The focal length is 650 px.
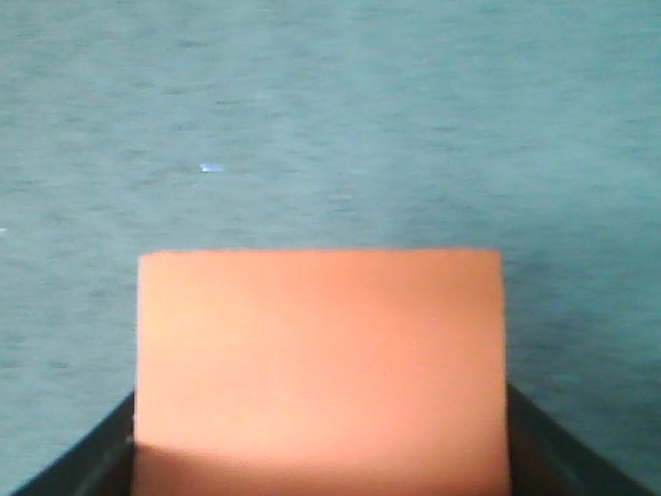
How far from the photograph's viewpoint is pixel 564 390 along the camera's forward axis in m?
0.23

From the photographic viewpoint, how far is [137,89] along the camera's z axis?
27.7 centimetres

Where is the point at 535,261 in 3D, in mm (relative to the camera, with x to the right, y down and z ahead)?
(75, 5, 243)

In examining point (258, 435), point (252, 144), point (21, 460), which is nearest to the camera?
point (258, 435)

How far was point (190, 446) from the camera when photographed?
92 millimetres

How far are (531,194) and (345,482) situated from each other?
184mm

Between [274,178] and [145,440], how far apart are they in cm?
17.8

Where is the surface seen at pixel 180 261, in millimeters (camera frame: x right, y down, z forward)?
(-24, 2, 103)

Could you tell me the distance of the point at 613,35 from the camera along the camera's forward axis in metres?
0.27

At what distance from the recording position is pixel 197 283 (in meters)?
0.10

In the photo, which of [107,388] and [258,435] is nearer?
[258,435]

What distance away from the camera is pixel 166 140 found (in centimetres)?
26.9

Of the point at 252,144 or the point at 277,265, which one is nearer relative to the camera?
the point at 277,265

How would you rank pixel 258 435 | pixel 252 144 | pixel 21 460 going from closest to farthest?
pixel 258 435, pixel 21 460, pixel 252 144

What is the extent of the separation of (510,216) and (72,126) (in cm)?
18.2

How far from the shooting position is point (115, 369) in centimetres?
24.2

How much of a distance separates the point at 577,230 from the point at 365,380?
0.579 ft

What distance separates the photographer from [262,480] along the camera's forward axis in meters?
0.09

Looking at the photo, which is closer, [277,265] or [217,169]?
[277,265]

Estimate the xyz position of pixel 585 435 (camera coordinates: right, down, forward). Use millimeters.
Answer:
(86, 63, 224)

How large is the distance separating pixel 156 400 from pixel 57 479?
0.74 inches

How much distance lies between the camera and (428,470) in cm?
9.2

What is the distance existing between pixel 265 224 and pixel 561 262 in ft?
0.37
